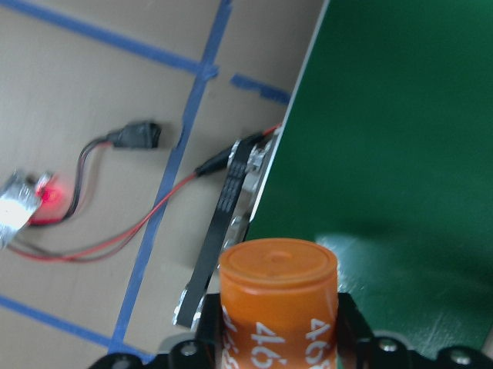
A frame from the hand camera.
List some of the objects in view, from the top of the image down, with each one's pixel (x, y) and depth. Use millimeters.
- blue tape: [218, 29]; 269 mm
- blue tape: [165, 57]; 275 mm
- blue tape: [239, 81]; 272 mm
- black connector: [145, 134]; 270 mm
- green board: [384, 159]; 198 mm
- black connector: [219, 161]; 274 mm
- red and black wire: [110, 247]; 297 mm
- black metal strip: [206, 264]; 225 mm
- blue tape: [68, 327]; 310 mm

